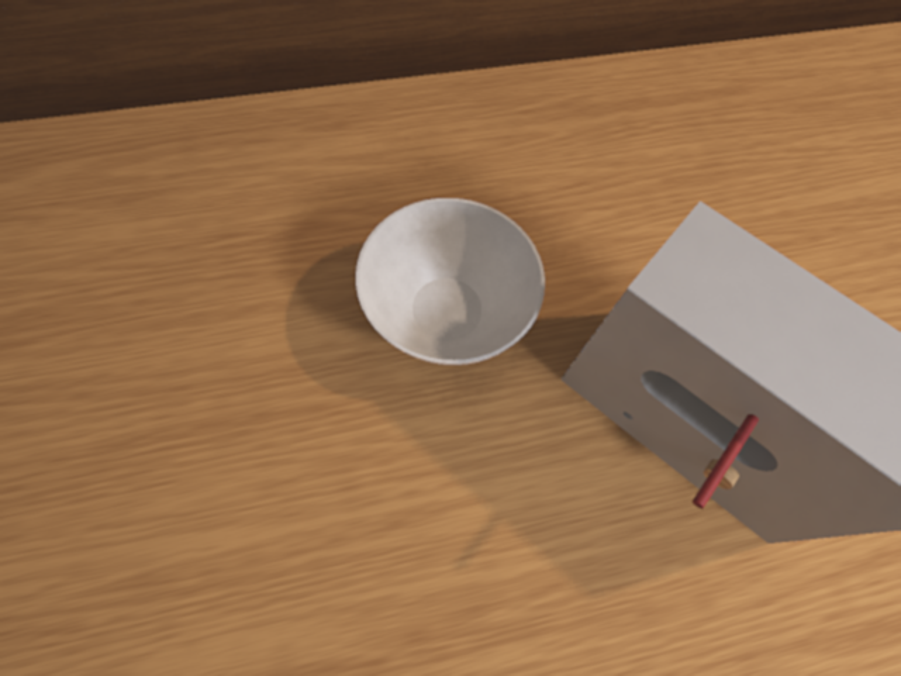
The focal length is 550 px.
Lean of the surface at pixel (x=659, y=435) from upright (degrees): 0°
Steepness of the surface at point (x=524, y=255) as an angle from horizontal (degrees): 67°
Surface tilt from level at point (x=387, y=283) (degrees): 51°
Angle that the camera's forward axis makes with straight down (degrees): 24°
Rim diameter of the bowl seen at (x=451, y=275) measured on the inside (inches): 4 in
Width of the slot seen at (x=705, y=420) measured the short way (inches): 1 in
